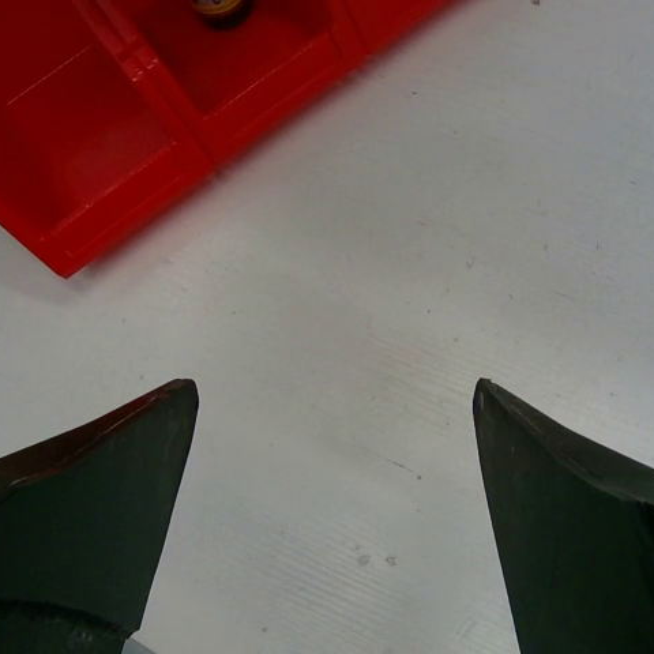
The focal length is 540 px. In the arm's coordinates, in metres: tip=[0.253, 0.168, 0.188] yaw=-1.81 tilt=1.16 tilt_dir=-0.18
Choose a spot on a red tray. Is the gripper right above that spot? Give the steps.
Red tray: pixel (78, 115)
Where the gripper would land: (384, 441)
Gap right in the image ~ -0.223 m
Gap up in the image ~ 0.233 m
Image right, in the arm's axes = (cos(yaw), sin(yaw)) = (cos(-1.81), sin(-1.81)) = (-0.237, -0.972)
Image up, in the arm's axes = (-sin(yaw), cos(yaw)) = (0.972, -0.237)
Move = gap right * image right + gap up * image up = -0.223 * (-0.237, -0.972) + 0.233 * (0.972, -0.237) = (0.279, 0.162) m
Goal = tip + move = (0.253, 0.168) + (0.279, 0.162) = (0.532, 0.330) m
Length of the move = sqrt(0.279**2 + 0.162**2) = 0.323 m
Lined up (within 0.02 m)? 0.323 >= 0.02, so no
